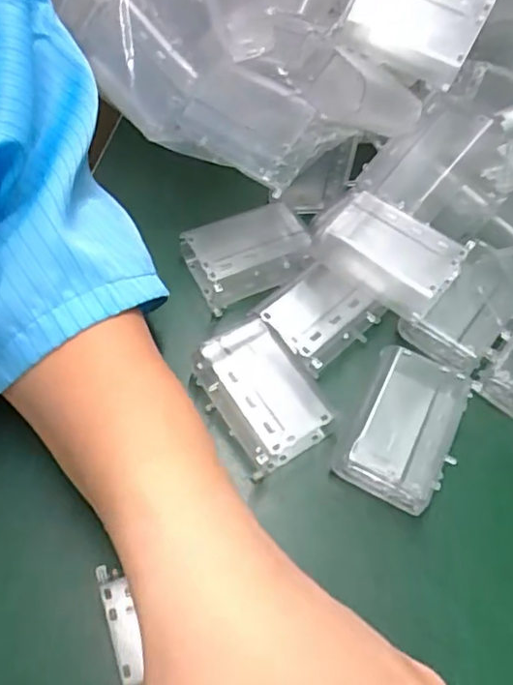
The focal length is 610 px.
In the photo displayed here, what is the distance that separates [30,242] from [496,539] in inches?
8.25

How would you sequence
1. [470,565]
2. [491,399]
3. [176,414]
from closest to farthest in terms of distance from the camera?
[176,414] < [470,565] < [491,399]

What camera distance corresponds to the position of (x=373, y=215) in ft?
0.888

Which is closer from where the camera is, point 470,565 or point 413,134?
point 470,565

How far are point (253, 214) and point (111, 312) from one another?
109 mm

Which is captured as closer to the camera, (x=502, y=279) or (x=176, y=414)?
(x=176, y=414)

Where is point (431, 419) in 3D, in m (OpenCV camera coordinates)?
(0.068, 0.030, 0.248)

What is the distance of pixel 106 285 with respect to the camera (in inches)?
8.33

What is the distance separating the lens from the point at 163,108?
0.274 meters

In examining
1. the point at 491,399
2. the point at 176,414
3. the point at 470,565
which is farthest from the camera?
the point at 491,399

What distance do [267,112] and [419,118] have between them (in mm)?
71

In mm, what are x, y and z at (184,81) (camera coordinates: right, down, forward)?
(-32, -117, 265)

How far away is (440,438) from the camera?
24.4 centimetres

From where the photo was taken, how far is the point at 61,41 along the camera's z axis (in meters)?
0.251

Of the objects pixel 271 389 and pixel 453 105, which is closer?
pixel 271 389

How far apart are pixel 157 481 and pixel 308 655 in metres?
0.055

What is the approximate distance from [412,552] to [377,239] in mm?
128

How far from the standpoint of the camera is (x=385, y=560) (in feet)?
0.806

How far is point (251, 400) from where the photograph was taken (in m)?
0.244

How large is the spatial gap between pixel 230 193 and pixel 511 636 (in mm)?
215

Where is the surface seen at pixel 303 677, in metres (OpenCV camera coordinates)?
(0.010, 0.074, 0.145)

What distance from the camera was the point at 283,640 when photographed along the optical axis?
0.490 ft

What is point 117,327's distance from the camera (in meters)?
0.207
